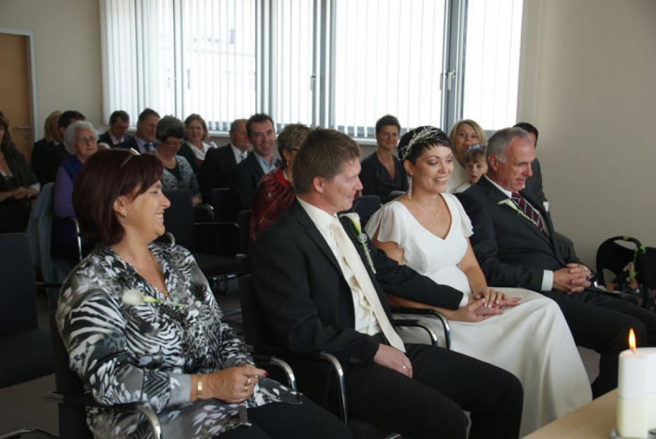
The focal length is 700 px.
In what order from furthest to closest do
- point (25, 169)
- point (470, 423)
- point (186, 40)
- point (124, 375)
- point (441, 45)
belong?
1. point (186, 40)
2. point (441, 45)
3. point (25, 169)
4. point (470, 423)
5. point (124, 375)

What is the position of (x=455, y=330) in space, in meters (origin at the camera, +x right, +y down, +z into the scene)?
(0.47, 0.41, 2.56)

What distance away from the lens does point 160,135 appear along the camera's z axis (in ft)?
18.1

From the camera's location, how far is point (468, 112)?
6.29m

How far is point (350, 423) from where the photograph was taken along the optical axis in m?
2.06

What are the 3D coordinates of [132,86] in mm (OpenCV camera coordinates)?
(-2760, -1868, 9883)

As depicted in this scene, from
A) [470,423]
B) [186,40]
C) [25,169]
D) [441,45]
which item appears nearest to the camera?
[470,423]

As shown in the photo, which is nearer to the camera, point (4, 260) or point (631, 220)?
point (4, 260)

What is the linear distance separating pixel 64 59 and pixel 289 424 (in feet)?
30.2

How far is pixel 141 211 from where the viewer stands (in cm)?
188

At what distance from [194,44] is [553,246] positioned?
6918 mm

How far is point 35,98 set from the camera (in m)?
9.60

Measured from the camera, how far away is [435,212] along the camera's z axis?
2758mm

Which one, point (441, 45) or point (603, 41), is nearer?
point (603, 41)

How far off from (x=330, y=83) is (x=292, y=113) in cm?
71

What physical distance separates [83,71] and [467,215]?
8485mm

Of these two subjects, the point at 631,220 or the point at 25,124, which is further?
the point at 25,124

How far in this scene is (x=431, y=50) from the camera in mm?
6477

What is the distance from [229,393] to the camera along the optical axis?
172 centimetres

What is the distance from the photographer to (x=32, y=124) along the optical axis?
380 inches

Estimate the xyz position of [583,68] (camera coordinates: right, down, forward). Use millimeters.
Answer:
(1997, -1178, 5473)

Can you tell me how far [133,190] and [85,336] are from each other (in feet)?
1.39

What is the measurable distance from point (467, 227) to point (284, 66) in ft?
18.1
